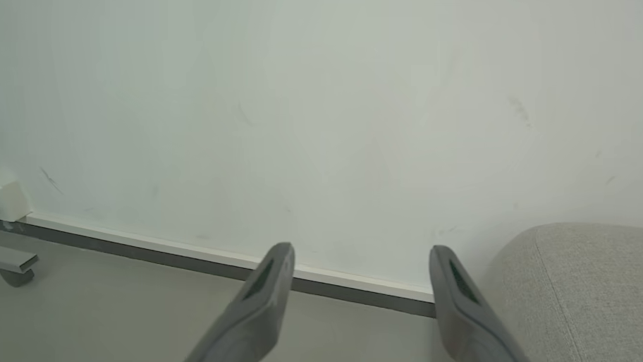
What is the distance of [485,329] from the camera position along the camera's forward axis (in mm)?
67

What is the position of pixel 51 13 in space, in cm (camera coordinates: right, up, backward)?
(-44.0, 27.2, -63.2)

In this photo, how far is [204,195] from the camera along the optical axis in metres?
0.703

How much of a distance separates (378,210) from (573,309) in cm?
36.8

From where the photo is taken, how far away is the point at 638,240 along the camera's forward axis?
315 mm

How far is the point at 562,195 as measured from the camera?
49.6 cm

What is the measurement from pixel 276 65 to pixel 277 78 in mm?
18

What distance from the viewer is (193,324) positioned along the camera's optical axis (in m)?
0.659

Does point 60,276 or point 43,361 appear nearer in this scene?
point 43,361

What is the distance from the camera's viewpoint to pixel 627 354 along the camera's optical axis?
0.676ft

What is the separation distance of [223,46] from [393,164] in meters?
0.315

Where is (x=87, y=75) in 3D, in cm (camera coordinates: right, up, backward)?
(-40.5, 18.0, -66.4)

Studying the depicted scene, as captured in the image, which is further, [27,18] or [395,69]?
[27,18]

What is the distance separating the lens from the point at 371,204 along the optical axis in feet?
1.983

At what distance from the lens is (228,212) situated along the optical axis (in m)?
0.705

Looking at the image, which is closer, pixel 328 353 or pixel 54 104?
pixel 328 353

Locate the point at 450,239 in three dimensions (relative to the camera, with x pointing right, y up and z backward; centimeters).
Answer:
(22.9, -10.3, -58.4)

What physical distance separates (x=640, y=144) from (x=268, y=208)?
61.2 cm

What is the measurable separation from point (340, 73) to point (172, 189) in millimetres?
414

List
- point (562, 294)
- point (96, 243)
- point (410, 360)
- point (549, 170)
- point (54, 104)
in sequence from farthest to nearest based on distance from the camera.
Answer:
point (96, 243)
point (54, 104)
point (410, 360)
point (549, 170)
point (562, 294)

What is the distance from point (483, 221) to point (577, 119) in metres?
0.206

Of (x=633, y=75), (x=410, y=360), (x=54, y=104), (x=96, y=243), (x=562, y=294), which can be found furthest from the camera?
(x=96, y=243)

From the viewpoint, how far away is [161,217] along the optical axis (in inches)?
30.09
